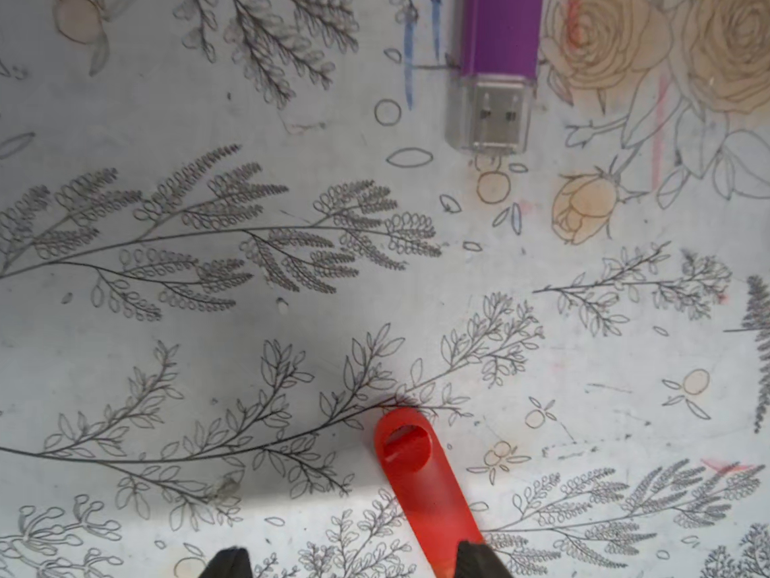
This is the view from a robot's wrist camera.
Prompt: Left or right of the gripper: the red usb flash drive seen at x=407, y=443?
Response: right

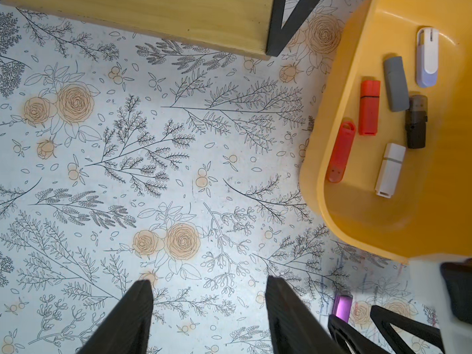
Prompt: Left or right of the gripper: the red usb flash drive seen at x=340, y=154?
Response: right

